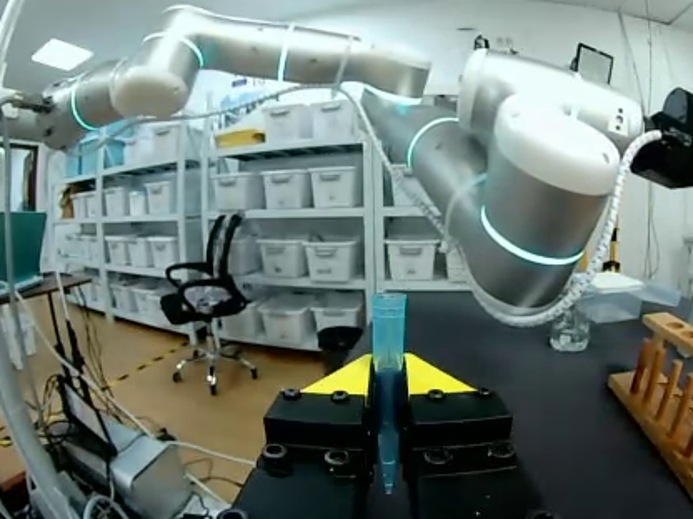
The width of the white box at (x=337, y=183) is 0.29 m.
